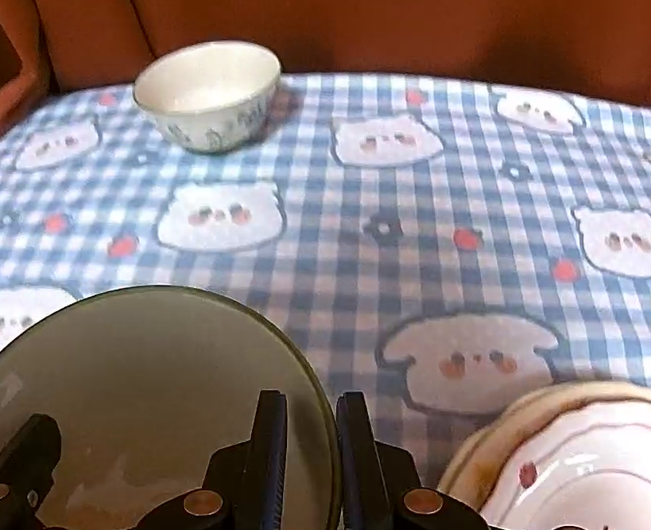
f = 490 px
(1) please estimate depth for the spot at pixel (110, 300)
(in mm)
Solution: 131mm
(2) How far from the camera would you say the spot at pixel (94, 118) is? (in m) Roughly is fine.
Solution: 0.47m
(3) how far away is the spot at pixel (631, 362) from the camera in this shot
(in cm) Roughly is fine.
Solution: 28cm
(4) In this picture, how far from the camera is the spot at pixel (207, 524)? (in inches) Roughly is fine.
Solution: 3in
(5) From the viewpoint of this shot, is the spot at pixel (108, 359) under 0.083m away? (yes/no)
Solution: no
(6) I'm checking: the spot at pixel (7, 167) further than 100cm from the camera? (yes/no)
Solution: no
